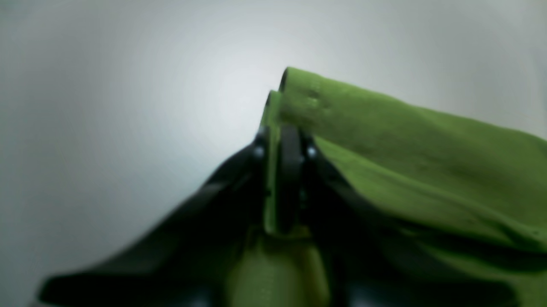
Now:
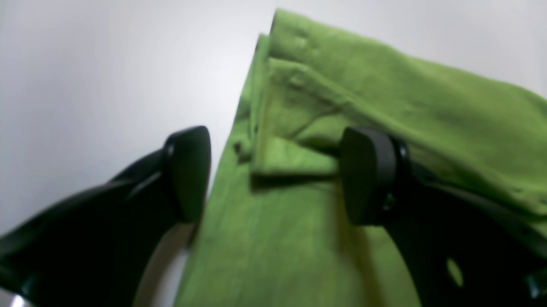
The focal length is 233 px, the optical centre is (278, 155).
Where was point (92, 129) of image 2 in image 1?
[96, 190]
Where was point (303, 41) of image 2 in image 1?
[315, 102]
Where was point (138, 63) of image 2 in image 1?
[144, 117]
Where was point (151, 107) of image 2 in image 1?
[157, 164]
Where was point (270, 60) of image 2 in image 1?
[281, 122]
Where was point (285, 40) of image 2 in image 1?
[296, 101]
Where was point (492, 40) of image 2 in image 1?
[499, 80]
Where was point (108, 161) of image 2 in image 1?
[113, 225]
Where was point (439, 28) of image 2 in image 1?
[446, 69]
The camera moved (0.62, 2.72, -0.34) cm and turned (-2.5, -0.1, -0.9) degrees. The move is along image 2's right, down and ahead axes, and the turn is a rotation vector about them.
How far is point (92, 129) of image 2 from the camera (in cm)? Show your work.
In image 1: (96, 190)
Lens distortion: small
With the camera's turn undone = (96, 190) rotated by (2.5, 0.1, 0.9) degrees = (97, 177)
Shift in y = 177 - 129 = 48 px
Pixels from centre = 177 - 155 = 22 px
Depth = (focal length · move down - pixels from centre · move ahead) / shift = (233 · 2.72 - 22 · (-0.34)) / 48 = (633.76 - (-7.48)) / 48 = 641.24 / 48 = 13.4 cm
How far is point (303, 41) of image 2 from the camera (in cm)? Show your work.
In image 1: (315, 102)
Lens distortion: small
With the camera's turn undone = (315, 102) rotated by (2.5, 0.1, 0.9) degrees = (317, 92)
Shift in y = 92 - 41 = 51 px
Pixels from centre = 92 - 155 = -63 px
Depth = (focal length · move down - pixels from centre · move ahead) / shift = (233 · 2.72 - (-63) · (-0.34)) / 51 = (633.76 - 21.42) / 51 = 612.34 / 51 = 12.0 cm
